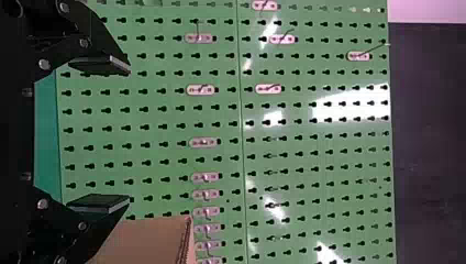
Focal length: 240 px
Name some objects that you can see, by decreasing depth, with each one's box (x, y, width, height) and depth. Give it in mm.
- green metal pegboard: [57, 0, 339, 264], 829 mm
- metal pegboard hook: [195, 19, 6, 23], 784 mm

